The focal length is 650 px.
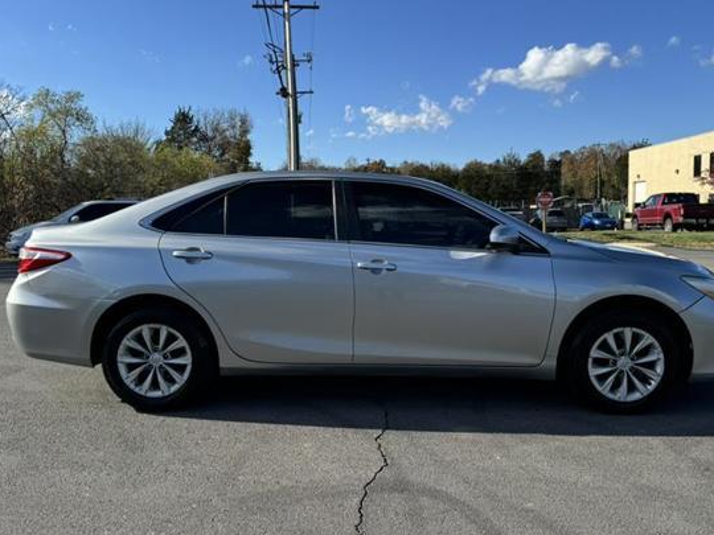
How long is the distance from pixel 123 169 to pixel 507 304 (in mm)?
24544

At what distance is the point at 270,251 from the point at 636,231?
3254 centimetres

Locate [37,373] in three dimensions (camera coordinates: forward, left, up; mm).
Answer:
(5897, 2859, -946)

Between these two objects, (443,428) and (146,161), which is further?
(146,161)

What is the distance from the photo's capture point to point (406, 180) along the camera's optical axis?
4.80 metres

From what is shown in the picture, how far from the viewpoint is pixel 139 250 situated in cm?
461

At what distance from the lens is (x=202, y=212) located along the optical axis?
4732 millimetres

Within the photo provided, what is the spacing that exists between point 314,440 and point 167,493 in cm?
104

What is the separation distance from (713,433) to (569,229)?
4365 cm

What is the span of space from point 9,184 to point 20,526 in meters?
20.3

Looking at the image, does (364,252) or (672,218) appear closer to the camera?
(364,252)

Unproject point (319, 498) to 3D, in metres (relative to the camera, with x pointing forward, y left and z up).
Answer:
(3.45, 0.20, -1.22)

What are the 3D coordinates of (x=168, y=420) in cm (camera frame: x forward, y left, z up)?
(460, 132, -108)

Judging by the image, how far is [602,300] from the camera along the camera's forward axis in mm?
4437

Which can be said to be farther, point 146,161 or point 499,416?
point 146,161

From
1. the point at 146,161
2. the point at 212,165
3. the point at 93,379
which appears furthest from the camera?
the point at 212,165

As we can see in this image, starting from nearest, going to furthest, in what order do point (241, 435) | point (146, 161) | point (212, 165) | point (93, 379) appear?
point (241, 435), point (93, 379), point (146, 161), point (212, 165)

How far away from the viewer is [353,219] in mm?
4617

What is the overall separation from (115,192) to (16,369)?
20.5m

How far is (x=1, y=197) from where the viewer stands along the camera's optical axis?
20.6 metres

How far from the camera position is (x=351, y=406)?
4897mm

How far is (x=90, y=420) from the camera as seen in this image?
4.62m

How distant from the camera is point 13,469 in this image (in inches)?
150
